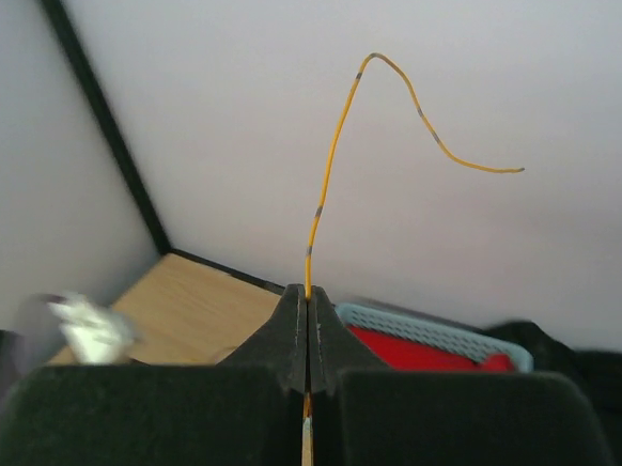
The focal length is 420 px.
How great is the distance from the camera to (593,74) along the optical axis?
14.64 inches

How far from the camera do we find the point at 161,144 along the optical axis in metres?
0.775

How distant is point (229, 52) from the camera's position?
56.5cm

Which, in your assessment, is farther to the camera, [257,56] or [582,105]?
[257,56]

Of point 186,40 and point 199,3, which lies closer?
point 199,3

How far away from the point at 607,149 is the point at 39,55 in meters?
0.813

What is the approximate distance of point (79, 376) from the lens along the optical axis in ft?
0.104

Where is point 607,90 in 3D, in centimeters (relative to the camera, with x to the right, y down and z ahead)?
(27.4, -13.2, 37.4)

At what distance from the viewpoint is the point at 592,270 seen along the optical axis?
19.44 inches

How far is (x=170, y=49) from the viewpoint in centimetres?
61.3

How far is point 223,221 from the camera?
0.833m

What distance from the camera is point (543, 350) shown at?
57.4 centimetres

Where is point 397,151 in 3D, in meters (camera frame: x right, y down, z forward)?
(0.111, -0.104, 0.528)

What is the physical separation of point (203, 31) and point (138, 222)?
1.680 feet

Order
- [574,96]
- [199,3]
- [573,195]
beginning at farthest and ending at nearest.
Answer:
[199,3], [573,195], [574,96]

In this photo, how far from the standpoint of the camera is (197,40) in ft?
1.898

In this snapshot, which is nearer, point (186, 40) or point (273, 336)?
point (273, 336)

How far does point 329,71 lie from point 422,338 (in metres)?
0.427

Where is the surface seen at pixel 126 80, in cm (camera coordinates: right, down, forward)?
(-31.0, -25.7, 71.0)

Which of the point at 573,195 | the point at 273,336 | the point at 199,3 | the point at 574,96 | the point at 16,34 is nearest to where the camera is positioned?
the point at 273,336

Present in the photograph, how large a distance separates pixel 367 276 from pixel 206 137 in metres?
0.358

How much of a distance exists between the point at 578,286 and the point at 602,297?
3.0 centimetres

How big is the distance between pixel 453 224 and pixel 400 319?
0.187 metres
